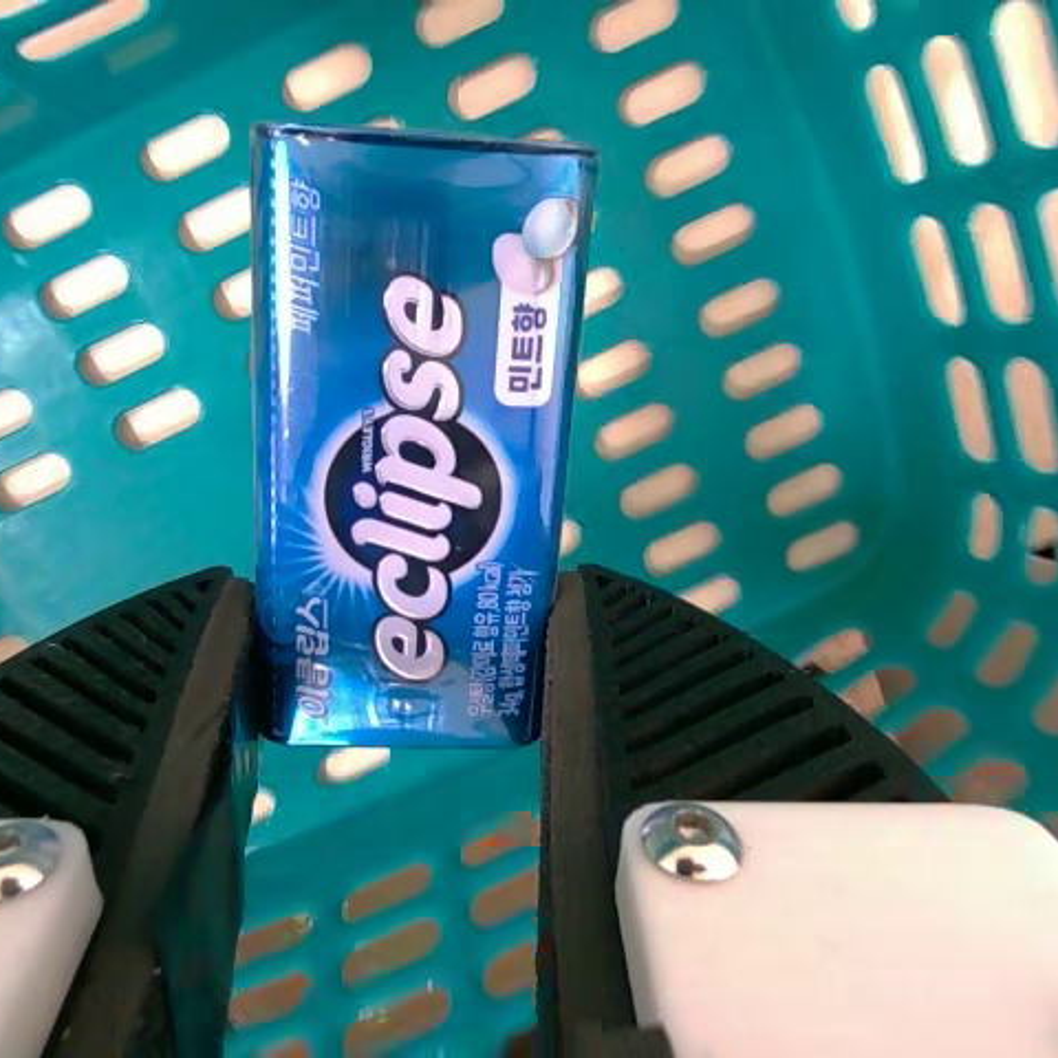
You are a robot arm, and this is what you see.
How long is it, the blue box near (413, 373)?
approx. 7.5 cm
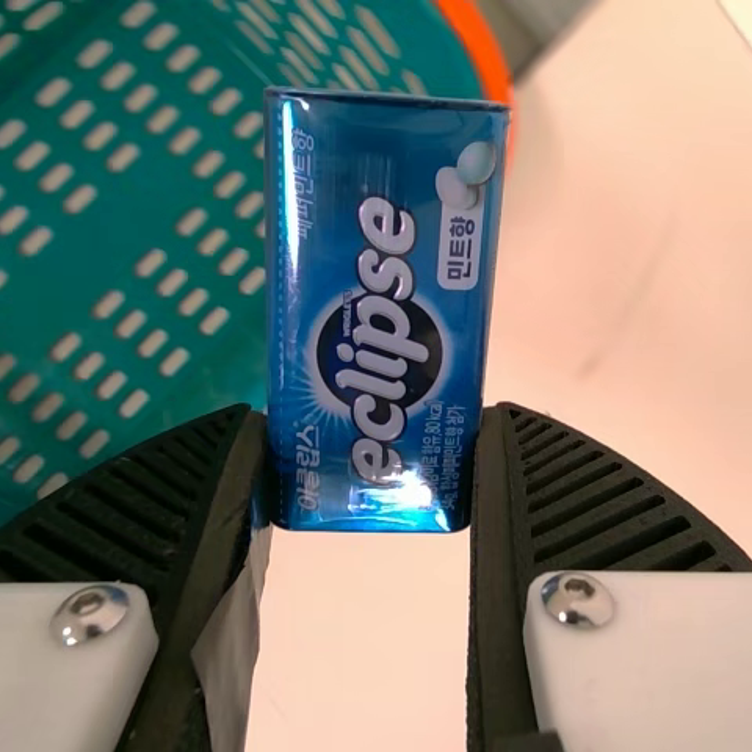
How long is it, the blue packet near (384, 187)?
approx. 7.6 cm
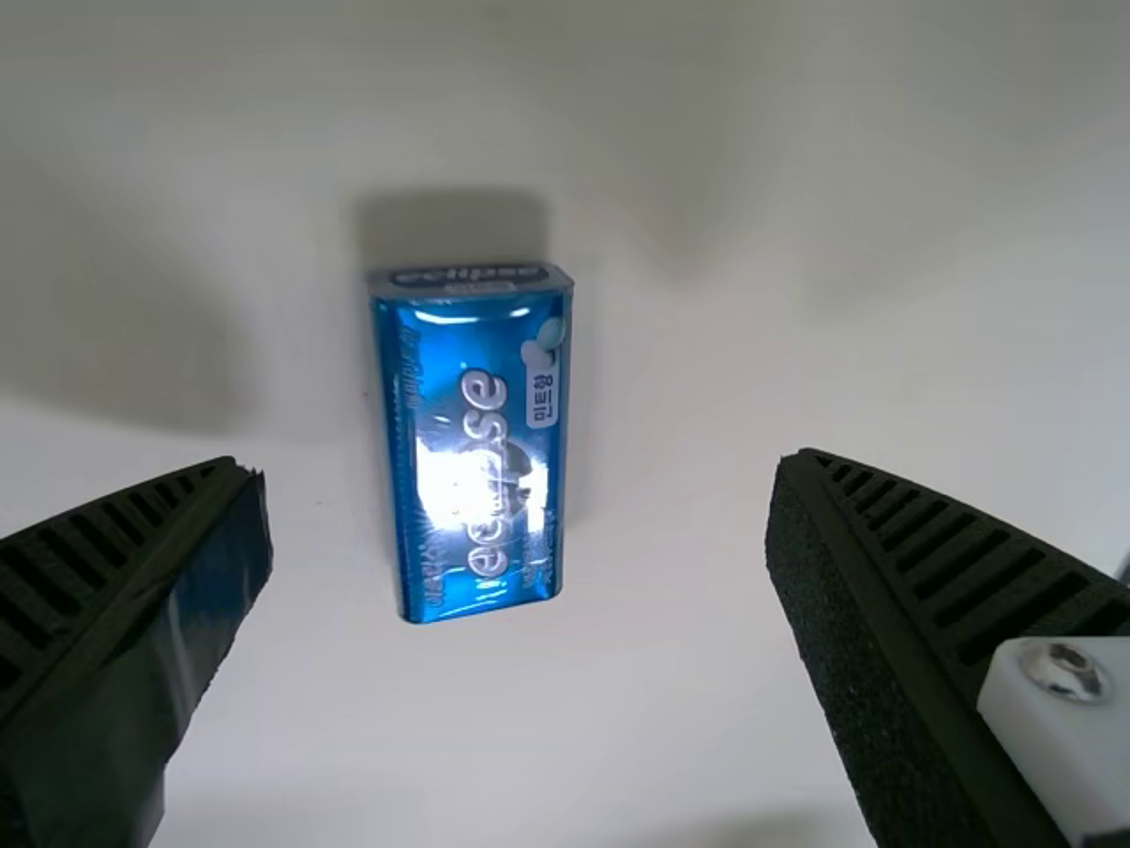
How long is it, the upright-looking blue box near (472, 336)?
approx. 7.5 cm
